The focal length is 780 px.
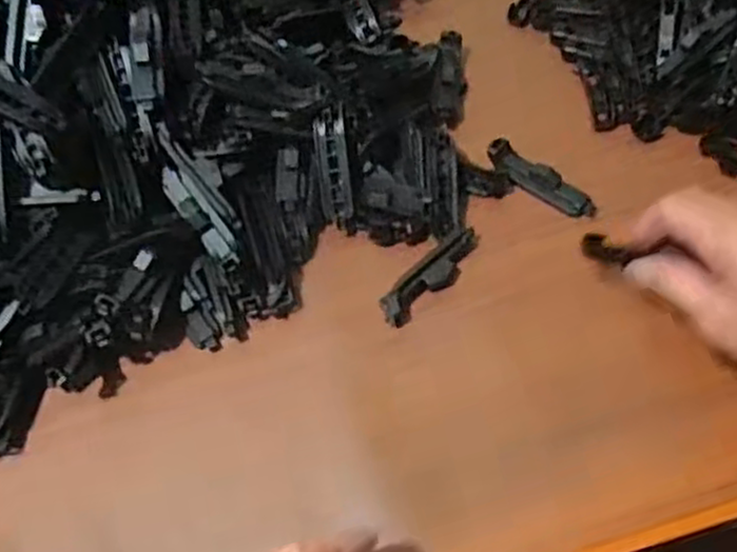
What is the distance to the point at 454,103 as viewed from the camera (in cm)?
52.5

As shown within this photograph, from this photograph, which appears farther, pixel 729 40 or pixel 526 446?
pixel 729 40

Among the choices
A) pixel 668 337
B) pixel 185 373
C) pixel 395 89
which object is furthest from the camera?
pixel 395 89

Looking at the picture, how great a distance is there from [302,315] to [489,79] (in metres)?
0.216

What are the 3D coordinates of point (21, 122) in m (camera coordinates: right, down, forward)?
(-0.180, -0.080, 0.410)

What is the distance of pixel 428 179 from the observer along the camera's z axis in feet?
1.562

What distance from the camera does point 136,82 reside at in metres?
0.432

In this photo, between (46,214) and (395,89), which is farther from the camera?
(395,89)

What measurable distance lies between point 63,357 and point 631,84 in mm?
387

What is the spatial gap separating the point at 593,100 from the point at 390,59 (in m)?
0.138

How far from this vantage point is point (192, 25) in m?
0.466

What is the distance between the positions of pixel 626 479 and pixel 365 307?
17.5 centimetres

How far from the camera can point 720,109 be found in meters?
0.480

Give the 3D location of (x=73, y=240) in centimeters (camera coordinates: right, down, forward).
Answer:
(-16.0, -1.9, 42.9)

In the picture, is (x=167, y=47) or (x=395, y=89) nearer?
(x=167, y=47)

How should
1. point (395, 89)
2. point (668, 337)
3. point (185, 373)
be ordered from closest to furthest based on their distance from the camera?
point (668, 337)
point (185, 373)
point (395, 89)

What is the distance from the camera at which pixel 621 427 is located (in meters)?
0.409

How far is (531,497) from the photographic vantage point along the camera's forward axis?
1.363 feet

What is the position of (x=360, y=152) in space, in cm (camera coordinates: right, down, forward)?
(-0.5, -7.6, 47.7)

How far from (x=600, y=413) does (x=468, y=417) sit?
71 mm

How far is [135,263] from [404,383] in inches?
6.47

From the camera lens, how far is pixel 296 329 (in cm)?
46.1

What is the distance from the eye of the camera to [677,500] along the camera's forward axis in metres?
0.394
